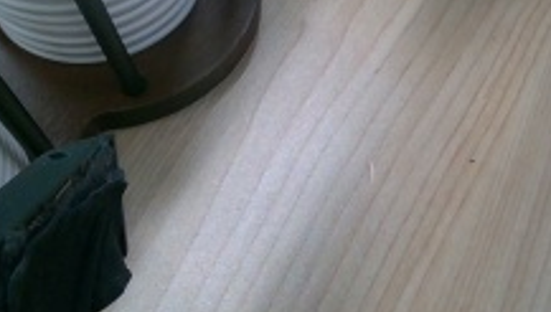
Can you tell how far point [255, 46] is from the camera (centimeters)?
20.6
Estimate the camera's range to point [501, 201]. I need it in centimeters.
17.6
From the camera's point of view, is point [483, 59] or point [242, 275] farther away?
point [483, 59]
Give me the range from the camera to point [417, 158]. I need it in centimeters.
18.4
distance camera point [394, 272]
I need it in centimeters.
16.7
